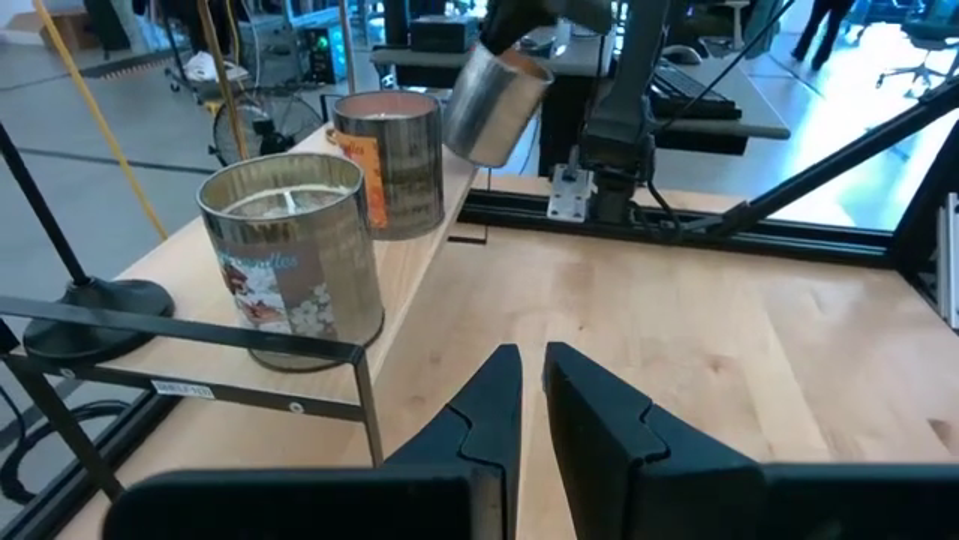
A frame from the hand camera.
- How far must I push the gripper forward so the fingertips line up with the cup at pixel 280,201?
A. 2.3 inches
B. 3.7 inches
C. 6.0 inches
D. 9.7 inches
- C
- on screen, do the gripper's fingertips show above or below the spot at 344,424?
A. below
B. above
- B
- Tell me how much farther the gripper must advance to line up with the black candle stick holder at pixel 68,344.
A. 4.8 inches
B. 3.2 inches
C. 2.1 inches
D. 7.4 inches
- A
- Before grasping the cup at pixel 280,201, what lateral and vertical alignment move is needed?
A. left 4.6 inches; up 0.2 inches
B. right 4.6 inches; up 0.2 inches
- A
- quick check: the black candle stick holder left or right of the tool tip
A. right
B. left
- B
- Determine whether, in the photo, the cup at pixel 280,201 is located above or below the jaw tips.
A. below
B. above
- B
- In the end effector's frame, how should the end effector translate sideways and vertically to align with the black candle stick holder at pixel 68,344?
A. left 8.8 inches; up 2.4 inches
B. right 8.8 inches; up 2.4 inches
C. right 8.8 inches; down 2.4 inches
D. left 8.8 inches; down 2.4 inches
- D
